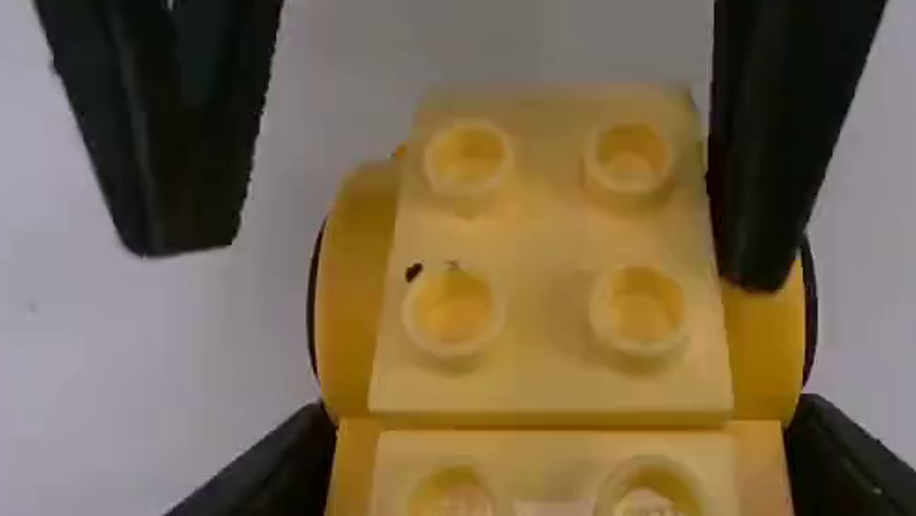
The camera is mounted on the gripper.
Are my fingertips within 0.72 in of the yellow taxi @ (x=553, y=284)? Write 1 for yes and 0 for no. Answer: 0
